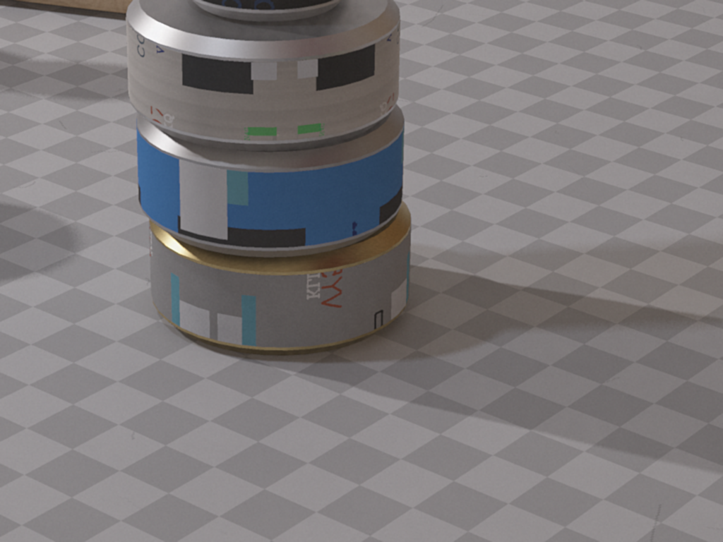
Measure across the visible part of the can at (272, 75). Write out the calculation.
Real span ≈ 8.3 cm
Edge pixels: (128, 75), (398, 75)
Apparent span = 398 − 128 = 270 px
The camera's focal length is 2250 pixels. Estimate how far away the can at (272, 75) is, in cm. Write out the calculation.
Depth = focal length × real span / apparent span = 2250 × 8.3 / 270 = 69.2 cm
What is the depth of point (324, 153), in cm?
68.1
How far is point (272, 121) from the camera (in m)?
0.67
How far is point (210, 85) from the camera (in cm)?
66.8
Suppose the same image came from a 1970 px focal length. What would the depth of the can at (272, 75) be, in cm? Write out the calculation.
Depth = focal length × real span / apparent span = 1970 × 8.3 / 270 = 60.6 cm
